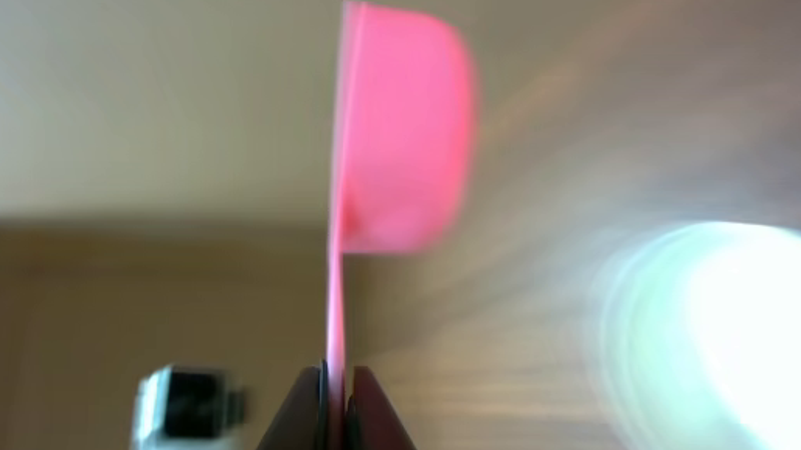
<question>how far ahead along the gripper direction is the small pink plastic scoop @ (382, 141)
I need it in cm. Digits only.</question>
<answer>3.6</answer>
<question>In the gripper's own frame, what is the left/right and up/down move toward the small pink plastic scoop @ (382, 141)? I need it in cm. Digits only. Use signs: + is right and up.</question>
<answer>(1.0, 3.7)</answer>
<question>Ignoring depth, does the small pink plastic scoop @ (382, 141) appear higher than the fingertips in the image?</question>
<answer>yes</answer>
